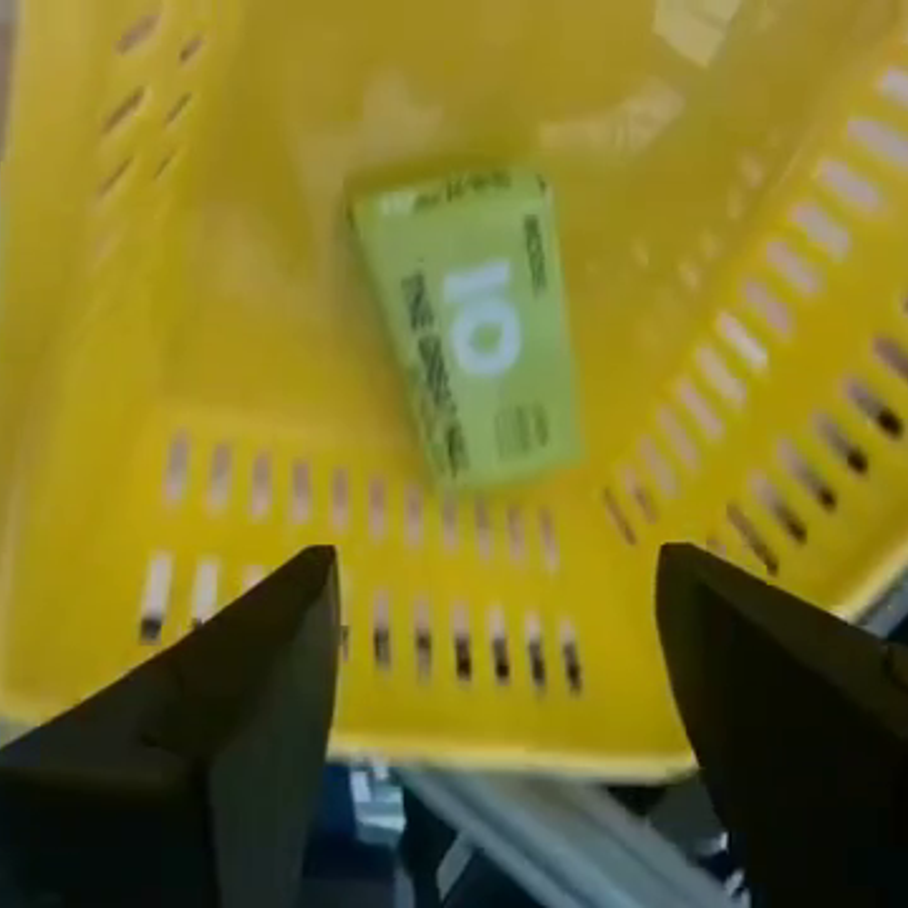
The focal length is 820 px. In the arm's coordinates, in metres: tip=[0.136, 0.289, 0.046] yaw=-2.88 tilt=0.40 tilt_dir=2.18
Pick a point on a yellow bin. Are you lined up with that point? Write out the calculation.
Yellow bin: at (826, 382)
Going straight down, the gripper lands at: (466, 389)
Error right in the image ≈ 0.052 m
Error up in the image ≈ 0.012 m
Image right, in the arm's axes = (cos(yaw), sin(yaw)) = (cos(-2.88), sin(-2.88)) = (-0.966, -0.259)
Image up, in the arm's axes = (-sin(yaw), cos(yaw)) = (0.259, -0.966)
Move = error right × image right + error up × image up = 0.052 × (-0.966, -0.259) + 0.012 × (0.259, -0.966) = (-0.047, -0.025) m
Target = tip + move = (0.136, 0.289) + (-0.047, -0.025) = (0.089, 0.264) m
Distance to move = √((-0.047)² + (-0.025)²) = 0.053 m
Lined up (within 0.02 m)? 0.053 ≥ 0.02, so no
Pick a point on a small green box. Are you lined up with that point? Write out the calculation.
Small green box: at (465, 324)
Going straight down, the gripper lands at: (466, 389)
Error right in the image ≈ 0.000 m
Error up in the image ≈ 0.012 m
Image right, in the arm's axes = (cos(yaw), sin(yaw)) = (cos(-2.88), sin(-2.88)) = (-0.966, -0.259)
Image up, in the arm's axes = (-sin(yaw), cos(yaw)) = (0.259, -0.966)
Move = error right × image right + error up × image up = 0.000 × (-0.966, -0.259) + 0.012 × (0.259, -0.966) = (0.003, -0.012) m
Target = tip + move = (0.136, 0.289) + (0.003, -0.012) = (0.139, 0.277) m
Distance to move = √(0.003² + (-0.012)²) = 0.012 m
Lined up (within 0.02 m)? 0.012 < 0.02, so yes
